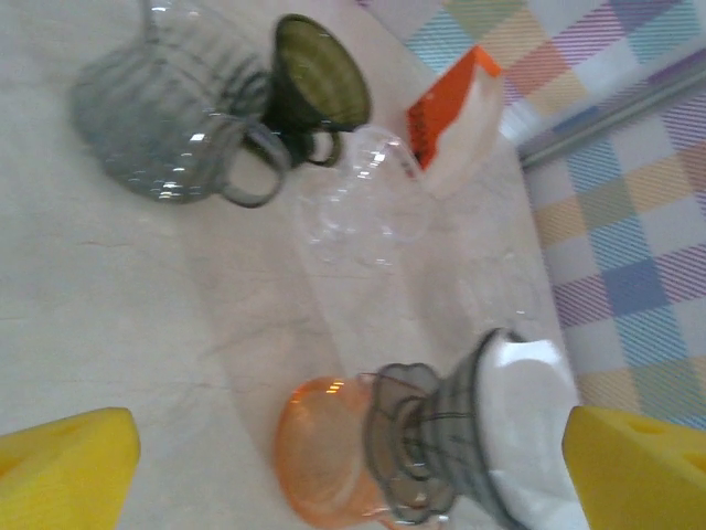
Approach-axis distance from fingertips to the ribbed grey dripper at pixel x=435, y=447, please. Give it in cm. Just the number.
9
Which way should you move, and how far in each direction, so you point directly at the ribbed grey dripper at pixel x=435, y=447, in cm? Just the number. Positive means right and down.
(+5, +11)
